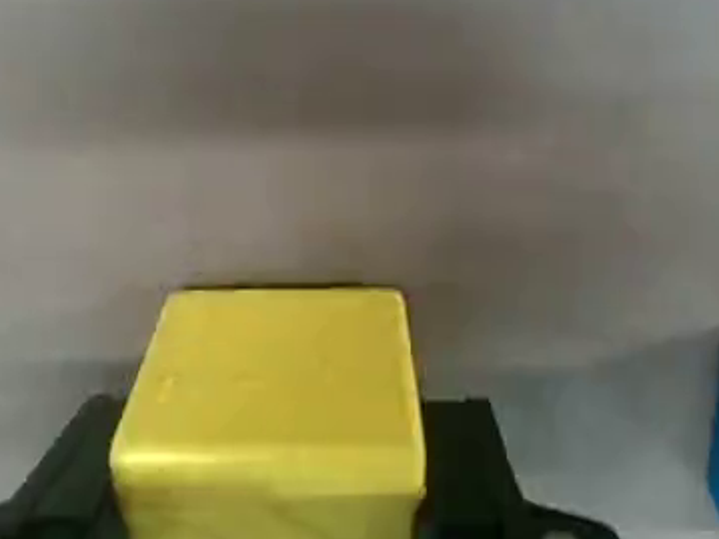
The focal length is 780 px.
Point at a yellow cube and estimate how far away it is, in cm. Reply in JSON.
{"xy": [271, 439], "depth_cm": 11.5}
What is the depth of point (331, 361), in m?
0.14
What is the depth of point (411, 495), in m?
0.11
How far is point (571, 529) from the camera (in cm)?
10.1
